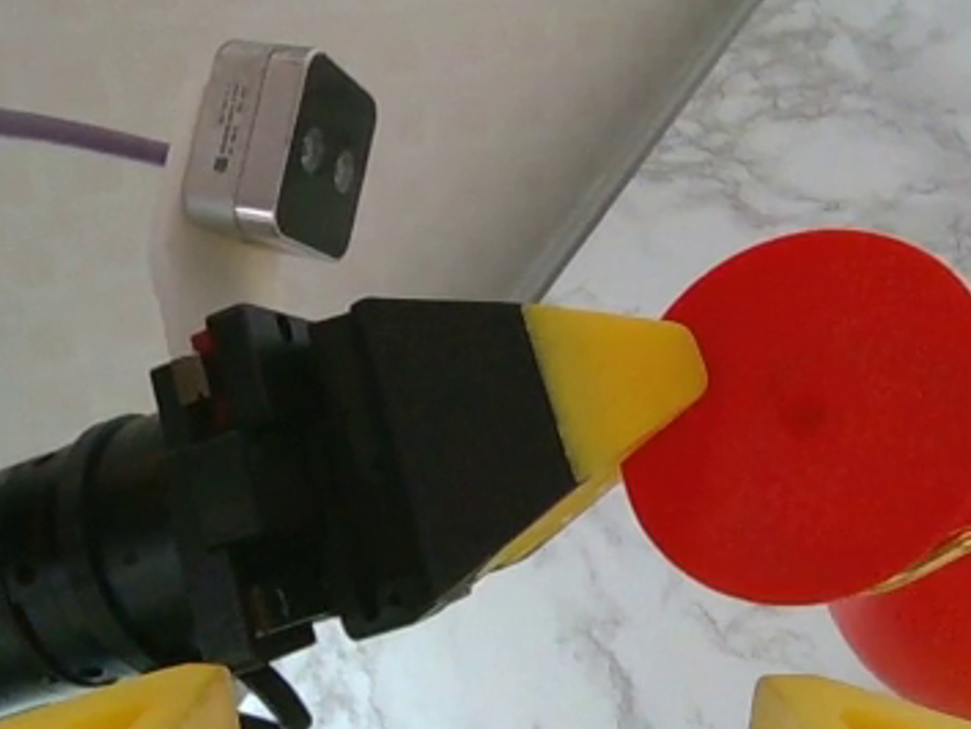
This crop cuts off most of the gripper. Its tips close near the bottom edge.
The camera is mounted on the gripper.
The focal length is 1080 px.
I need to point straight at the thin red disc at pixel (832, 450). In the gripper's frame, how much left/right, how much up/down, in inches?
Right 2.4 inches, then down 1.3 inches.
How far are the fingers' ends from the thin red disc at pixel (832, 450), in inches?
About 4.8 inches.
